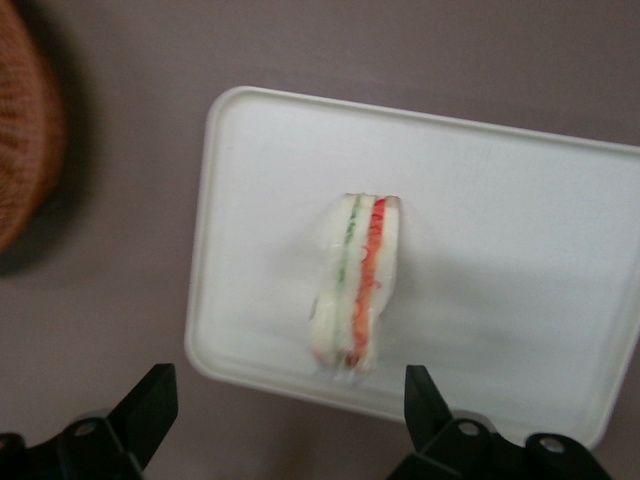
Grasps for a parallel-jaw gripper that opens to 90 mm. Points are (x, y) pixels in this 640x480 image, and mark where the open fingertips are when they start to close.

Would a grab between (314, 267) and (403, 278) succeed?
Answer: Yes

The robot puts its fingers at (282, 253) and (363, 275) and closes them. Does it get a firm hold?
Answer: No

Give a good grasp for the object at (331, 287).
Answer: [[311, 285], [394, 310]]

